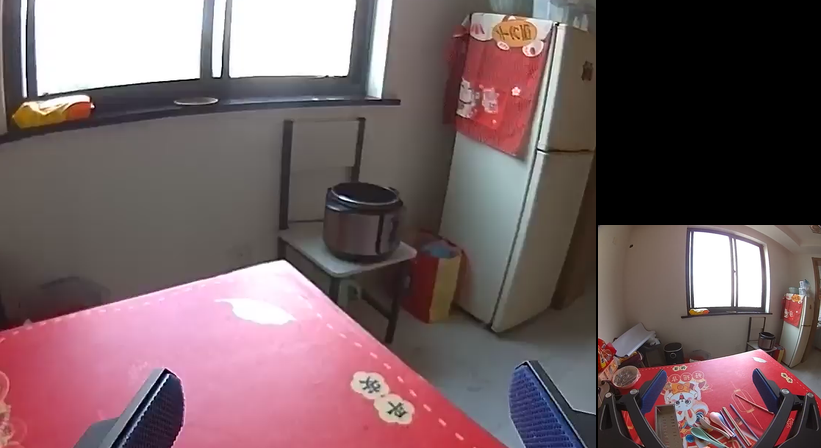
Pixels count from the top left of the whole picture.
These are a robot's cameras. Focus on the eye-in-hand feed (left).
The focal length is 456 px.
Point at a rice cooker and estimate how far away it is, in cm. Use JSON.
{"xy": [362, 223], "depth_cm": 147.6}
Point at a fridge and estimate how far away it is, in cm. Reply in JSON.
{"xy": [534, 179], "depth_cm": 163.6}
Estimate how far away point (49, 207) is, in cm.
118.0
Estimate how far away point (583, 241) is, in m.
2.03
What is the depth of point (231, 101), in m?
1.41
